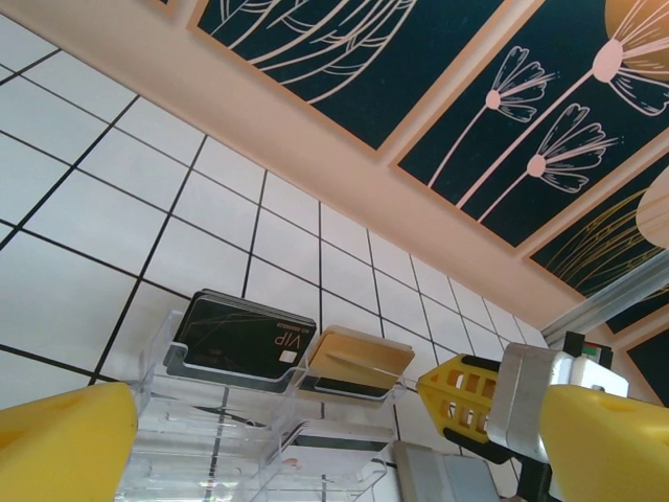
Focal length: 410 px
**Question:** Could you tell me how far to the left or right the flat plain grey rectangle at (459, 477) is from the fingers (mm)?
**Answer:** right 132

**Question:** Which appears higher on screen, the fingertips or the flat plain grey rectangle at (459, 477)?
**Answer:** the fingertips

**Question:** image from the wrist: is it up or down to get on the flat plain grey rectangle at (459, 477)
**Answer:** down

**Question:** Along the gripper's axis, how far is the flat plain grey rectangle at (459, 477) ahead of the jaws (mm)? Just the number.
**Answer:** 217

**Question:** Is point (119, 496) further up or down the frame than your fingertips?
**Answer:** down

